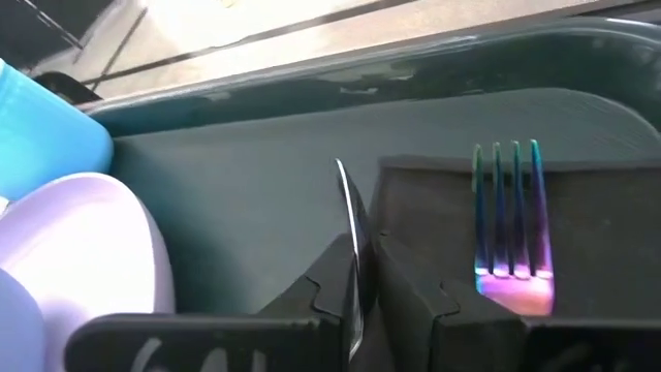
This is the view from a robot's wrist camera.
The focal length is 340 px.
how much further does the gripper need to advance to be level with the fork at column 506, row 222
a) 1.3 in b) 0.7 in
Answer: b
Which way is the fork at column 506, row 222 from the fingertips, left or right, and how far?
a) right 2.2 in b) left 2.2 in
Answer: a
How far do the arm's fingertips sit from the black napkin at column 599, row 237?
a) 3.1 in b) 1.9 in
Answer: a
